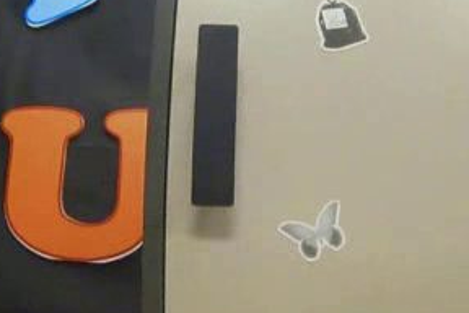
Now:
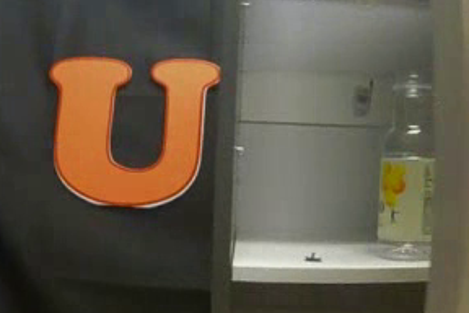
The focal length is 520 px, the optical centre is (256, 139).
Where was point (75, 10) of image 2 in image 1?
[28, 56]
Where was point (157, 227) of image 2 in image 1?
[108, 282]
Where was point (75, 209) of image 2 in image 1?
[27, 264]
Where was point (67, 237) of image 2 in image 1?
[19, 292]
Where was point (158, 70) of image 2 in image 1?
[111, 121]
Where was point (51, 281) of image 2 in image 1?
out of view
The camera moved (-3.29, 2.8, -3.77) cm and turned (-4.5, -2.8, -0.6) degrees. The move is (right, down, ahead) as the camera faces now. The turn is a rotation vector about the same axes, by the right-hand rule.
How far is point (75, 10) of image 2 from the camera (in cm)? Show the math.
Same point in image 1: (28, 56)
Lens distortion: too large to triangulate
Depth by eye ≈ 92.1 cm
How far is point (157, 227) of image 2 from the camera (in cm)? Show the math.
Same point in image 1: (108, 282)
Lens distortion: too large to triangulate
Depth by eye ≈ 85.6 cm
